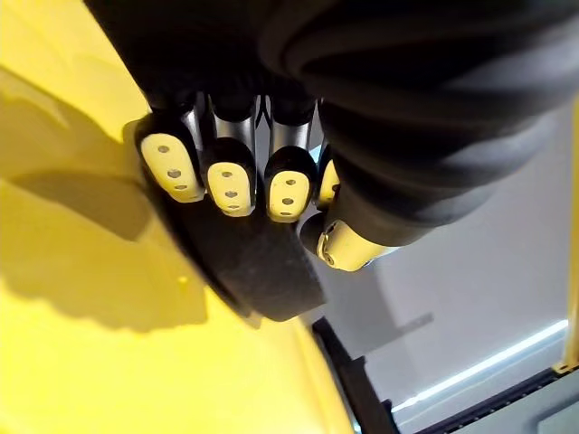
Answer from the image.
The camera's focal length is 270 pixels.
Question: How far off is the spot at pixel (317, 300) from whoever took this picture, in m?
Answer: Around 0.179 m.

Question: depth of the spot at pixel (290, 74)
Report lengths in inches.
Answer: Around 2.4 in.

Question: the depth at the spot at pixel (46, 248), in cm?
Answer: Around 8.5 cm.

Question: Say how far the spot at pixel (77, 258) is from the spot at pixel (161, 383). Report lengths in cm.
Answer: Around 5.2 cm.

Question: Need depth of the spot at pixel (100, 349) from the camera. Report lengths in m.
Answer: Around 0.084 m.

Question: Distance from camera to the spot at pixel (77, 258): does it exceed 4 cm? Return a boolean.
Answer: True

